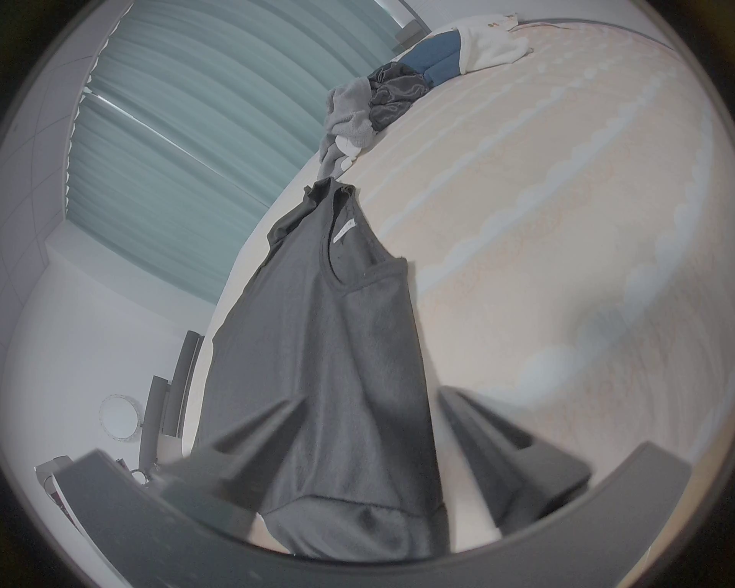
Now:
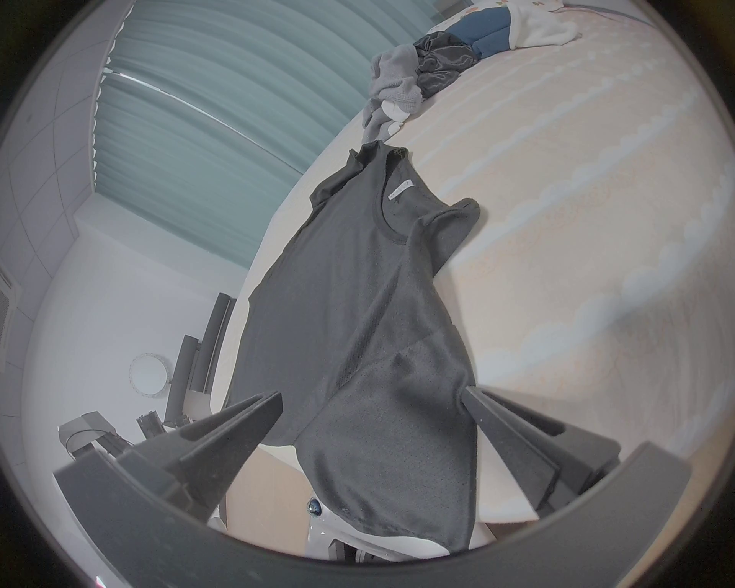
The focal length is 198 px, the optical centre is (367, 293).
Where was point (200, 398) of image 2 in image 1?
[172, 442]
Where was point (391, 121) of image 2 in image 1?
[344, 156]
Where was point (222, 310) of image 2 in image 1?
[191, 349]
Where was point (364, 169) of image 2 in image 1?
[317, 207]
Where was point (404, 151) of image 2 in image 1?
[351, 188]
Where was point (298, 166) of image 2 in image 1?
[265, 200]
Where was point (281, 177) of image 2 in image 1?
[249, 210]
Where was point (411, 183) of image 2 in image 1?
[354, 223]
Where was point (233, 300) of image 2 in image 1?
[201, 338]
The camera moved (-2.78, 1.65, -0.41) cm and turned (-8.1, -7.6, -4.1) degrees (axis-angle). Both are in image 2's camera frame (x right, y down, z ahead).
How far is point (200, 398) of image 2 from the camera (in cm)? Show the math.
In image 1: (172, 442)
Lens distortion: too large to triangulate
Estimated depth ≈ 156.8 cm
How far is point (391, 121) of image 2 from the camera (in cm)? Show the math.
In image 1: (344, 156)
Lens distortion: too large to triangulate
Estimated depth ≈ 31.6 cm
